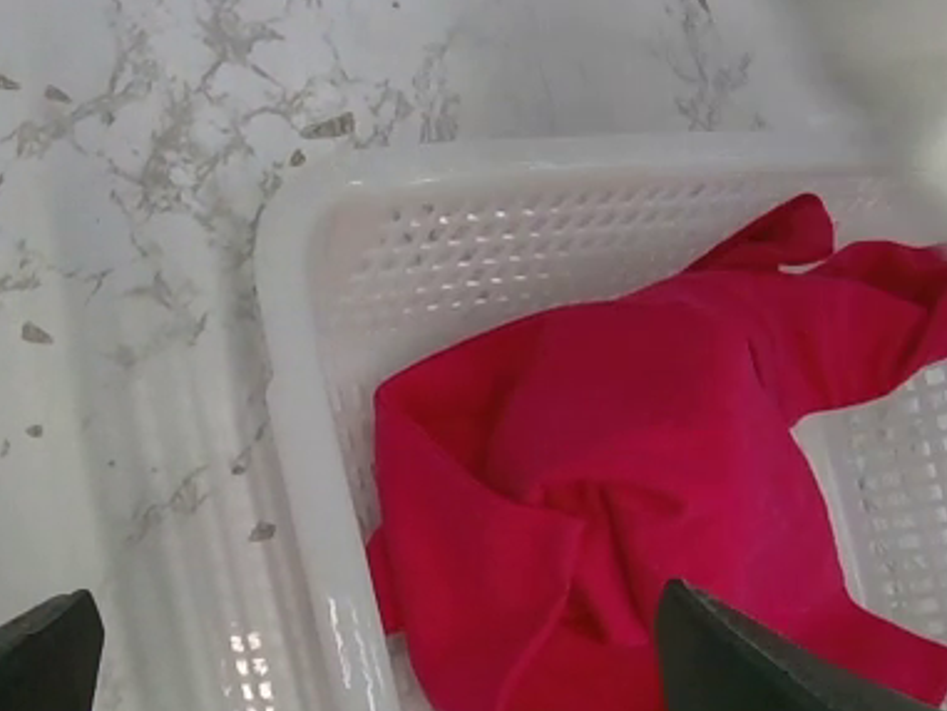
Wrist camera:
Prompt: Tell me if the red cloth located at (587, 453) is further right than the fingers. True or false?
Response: True

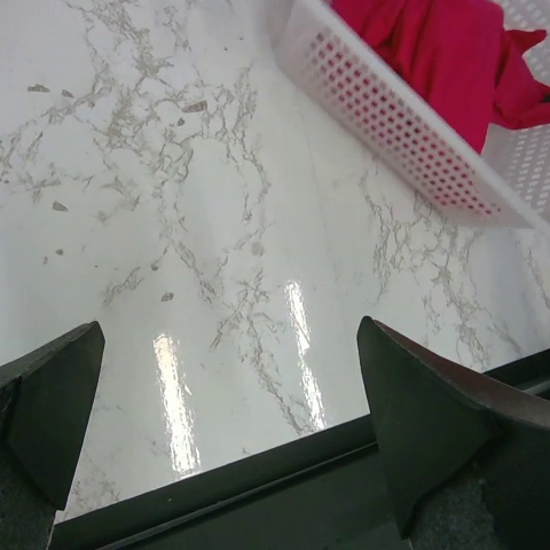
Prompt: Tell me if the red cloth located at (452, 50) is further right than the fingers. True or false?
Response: True

